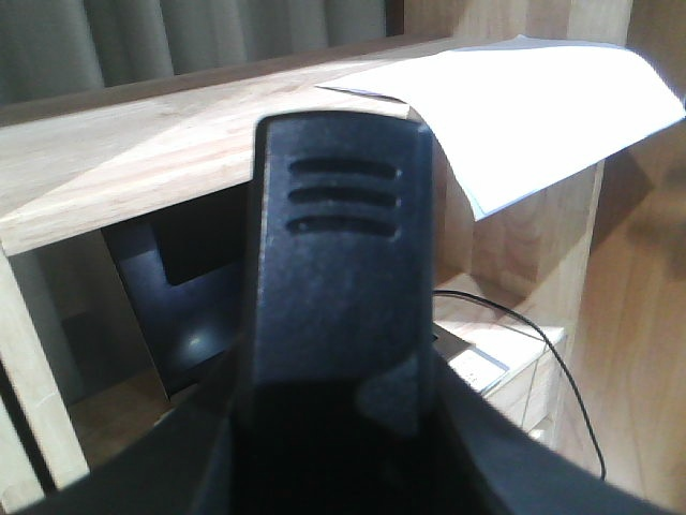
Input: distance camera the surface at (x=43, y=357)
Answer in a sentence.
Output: The depth of the surface at (x=43, y=357) is 10.5 in.
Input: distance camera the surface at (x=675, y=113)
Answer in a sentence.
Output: The depth of the surface at (x=675, y=113) is 19.0 in.
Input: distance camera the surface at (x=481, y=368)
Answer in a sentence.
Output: The depth of the surface at (x=481, y=368) is 24.4 in.
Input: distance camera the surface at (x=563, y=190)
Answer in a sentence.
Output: The depth of the surface at (x=563, y=190) is 25.2 in.
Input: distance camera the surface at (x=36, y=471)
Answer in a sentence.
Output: The depth of the surface at (x=36, y=471) is 11.0 in.
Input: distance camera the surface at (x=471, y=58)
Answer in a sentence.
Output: The depth of the surface at (x=471, y=58) is 19.8 in.
